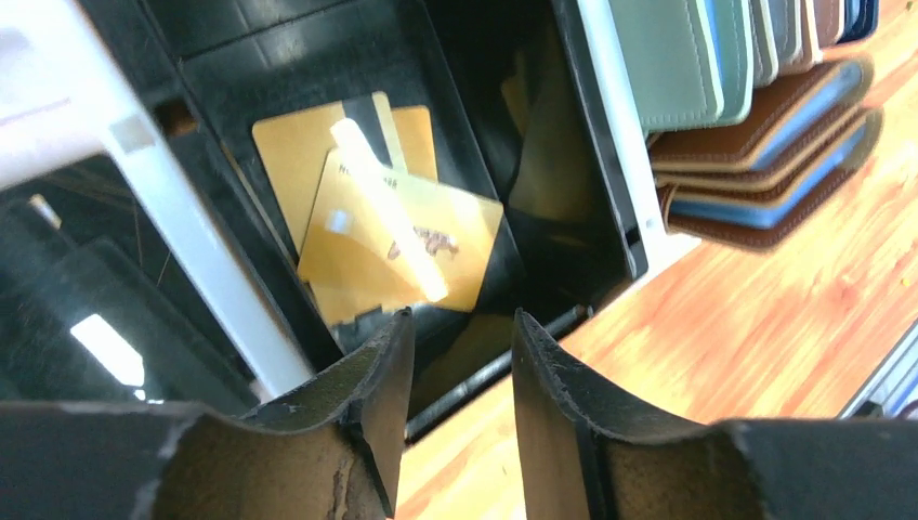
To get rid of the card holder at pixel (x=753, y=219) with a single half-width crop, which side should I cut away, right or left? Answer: right
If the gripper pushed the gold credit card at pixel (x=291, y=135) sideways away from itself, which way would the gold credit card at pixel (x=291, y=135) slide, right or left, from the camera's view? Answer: left
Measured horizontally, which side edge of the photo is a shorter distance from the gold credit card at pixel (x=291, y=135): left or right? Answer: left
